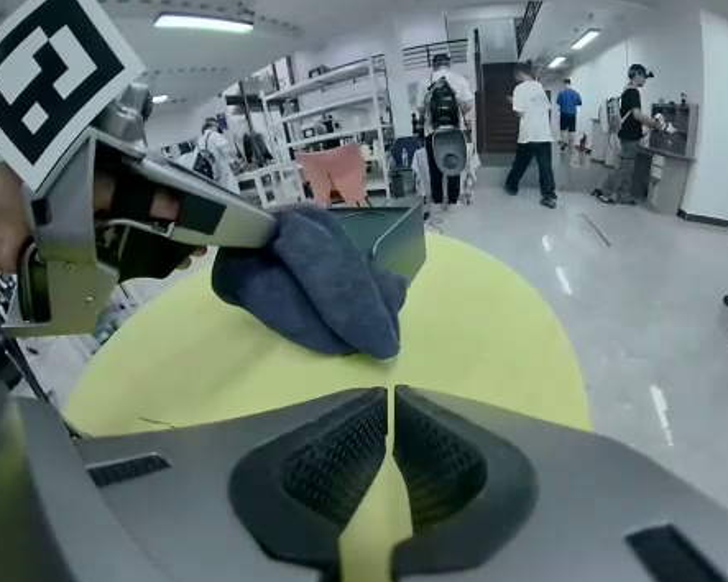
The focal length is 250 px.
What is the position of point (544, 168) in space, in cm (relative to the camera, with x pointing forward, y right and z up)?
(213.0, 197.4, 132.9)

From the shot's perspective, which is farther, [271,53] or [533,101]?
[271,53]

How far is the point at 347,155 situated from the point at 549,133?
2.234m

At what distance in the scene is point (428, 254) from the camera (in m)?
0.360

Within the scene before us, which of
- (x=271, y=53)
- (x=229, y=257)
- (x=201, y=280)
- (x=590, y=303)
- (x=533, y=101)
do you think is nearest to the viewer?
(x=229, y=257)

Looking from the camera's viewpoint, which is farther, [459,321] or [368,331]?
[459,321]

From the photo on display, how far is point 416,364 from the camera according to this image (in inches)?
8.24

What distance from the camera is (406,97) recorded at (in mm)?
2877

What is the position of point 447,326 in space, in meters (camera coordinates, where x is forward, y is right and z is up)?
(0.237, 0.082, -0.036)

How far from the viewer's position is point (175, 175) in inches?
4.22

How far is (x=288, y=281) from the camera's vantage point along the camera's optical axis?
0.192m

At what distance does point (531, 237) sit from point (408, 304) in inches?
80.33

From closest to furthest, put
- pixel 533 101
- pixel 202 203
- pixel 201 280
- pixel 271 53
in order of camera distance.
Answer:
pixel 202 203 → pixel 201 280 → pixel 533 101 → pixel 271 53

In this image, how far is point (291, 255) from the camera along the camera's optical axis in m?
0.184

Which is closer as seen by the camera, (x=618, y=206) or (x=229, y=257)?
(x=229, y=257)

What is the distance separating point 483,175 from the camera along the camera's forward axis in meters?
3.195

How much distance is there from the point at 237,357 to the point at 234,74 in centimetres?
573.5

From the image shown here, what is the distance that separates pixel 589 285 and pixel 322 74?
3.840 m

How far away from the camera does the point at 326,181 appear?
230.1 cm

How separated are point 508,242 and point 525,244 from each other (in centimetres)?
13.2

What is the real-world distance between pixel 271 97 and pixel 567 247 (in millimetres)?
4253

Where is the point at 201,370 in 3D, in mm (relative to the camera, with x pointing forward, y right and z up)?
(242, -173, -86)

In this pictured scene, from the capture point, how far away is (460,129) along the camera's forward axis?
2007mm
